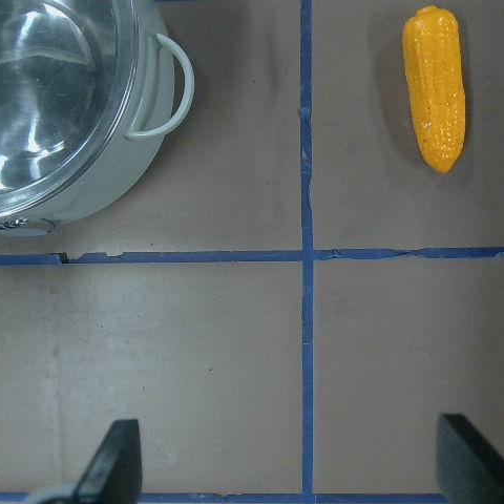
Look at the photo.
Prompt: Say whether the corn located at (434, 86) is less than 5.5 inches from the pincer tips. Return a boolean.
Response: False

